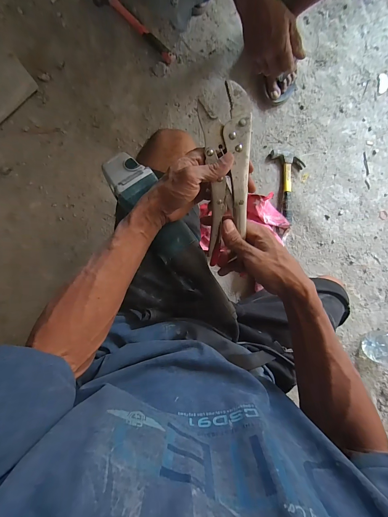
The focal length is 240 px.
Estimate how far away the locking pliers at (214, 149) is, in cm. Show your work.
Edges: (204, 91), (217, 262)
Real size across the view ~ 23.1 cm
Size in the image = sqrt((217 - 204)**2 + (262 - 91)**2) = 171 px
Distance = focal length * real size / size in the image = 240 * 23.1 / 171 = 32.4 cm
